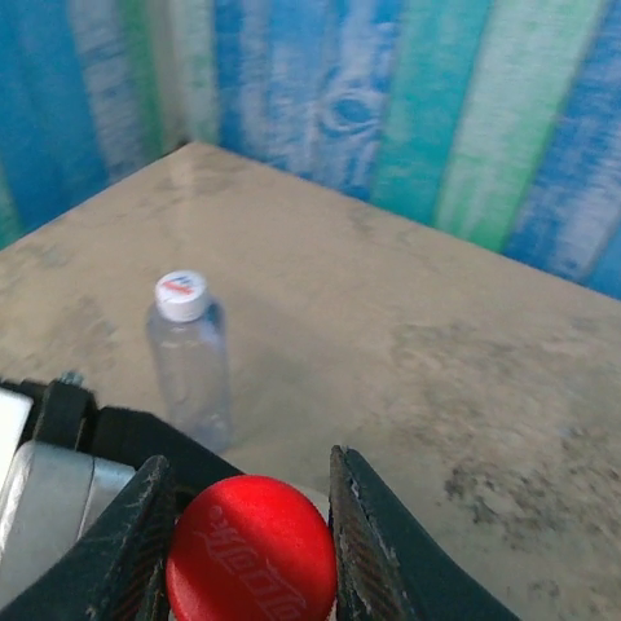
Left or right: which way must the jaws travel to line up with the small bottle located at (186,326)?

left

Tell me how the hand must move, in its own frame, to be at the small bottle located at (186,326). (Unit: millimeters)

left 43 mm / down 90 mm / forward 216 mm

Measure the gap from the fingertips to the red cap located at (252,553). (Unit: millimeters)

22 mm

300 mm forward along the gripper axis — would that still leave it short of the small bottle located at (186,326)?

no

